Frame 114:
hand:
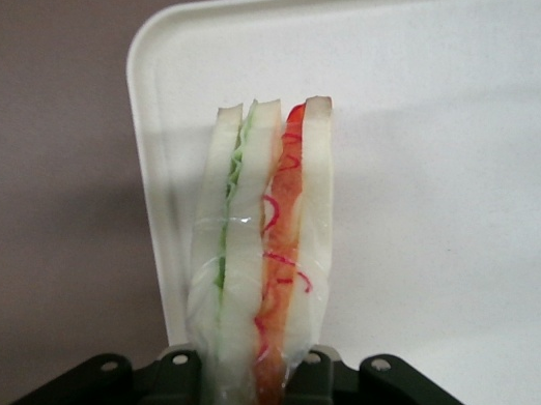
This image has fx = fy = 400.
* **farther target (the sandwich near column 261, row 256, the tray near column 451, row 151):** The tray
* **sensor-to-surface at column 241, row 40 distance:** 21.7cm
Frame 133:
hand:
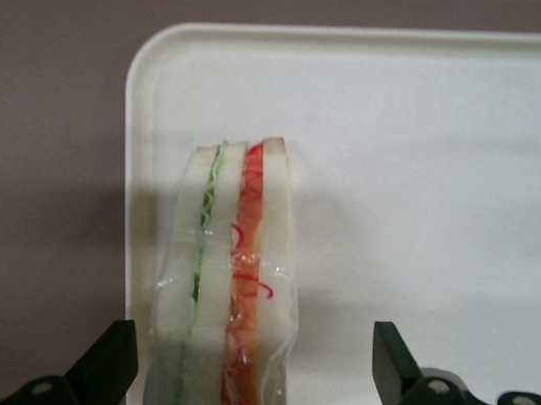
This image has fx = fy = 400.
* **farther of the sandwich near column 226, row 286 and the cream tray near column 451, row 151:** The cream tray
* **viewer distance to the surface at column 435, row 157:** 20.6cm
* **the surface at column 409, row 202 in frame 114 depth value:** 22.3cm
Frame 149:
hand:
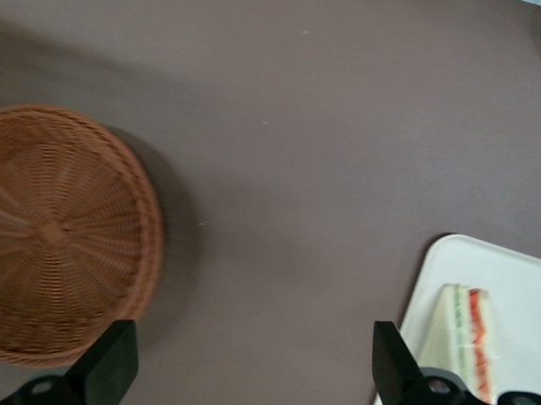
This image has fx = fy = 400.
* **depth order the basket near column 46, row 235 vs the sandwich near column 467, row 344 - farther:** The basket
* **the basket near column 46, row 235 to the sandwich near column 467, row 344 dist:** 49.5cm
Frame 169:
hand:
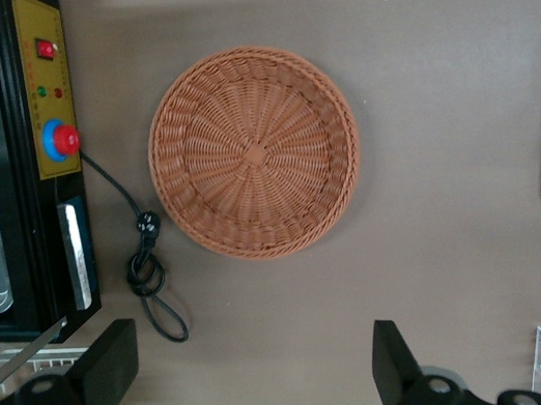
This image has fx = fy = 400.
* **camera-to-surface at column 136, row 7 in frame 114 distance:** 22.1cm
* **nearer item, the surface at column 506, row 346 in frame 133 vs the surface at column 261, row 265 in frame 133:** The surface at column 261, row 265 in frame 133
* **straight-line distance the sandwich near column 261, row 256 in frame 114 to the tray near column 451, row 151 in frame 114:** 14.0cm
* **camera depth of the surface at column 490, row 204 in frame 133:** 20.6cm
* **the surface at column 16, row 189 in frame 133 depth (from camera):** 22.2cm
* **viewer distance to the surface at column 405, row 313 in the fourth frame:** 63.9cm
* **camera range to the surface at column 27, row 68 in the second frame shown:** 21.5cm
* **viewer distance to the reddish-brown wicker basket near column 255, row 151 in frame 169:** 59.2cm
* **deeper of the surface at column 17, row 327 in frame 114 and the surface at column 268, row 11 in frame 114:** The surface at column 17, row 327 in frame 114
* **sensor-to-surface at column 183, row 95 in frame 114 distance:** 22.3cm
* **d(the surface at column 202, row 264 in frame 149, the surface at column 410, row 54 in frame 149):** 34.6cm
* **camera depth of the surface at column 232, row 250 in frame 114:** 13.8cm
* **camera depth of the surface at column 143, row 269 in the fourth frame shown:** 66.2cm
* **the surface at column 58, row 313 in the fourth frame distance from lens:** 56.9cm
